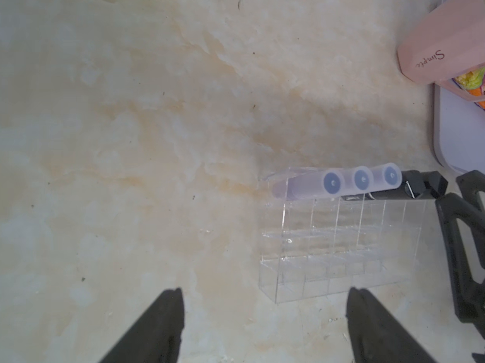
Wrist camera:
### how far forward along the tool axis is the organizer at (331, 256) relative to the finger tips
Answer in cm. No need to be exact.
13 cm

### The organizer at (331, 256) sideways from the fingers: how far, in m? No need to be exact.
0.07 m to the right

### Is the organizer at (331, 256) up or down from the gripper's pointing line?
down

